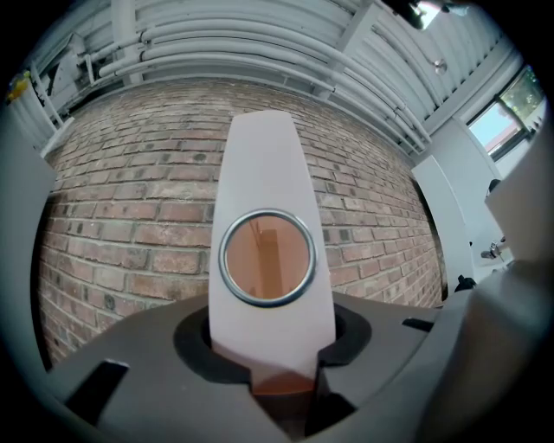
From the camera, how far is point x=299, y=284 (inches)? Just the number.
2.5
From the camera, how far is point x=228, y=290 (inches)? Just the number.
2.5
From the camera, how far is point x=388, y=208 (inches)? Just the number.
21.5
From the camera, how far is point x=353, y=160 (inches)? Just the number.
23.5
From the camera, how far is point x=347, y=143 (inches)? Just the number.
26.3
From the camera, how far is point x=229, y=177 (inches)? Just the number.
3.4
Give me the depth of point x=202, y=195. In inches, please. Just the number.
11.9
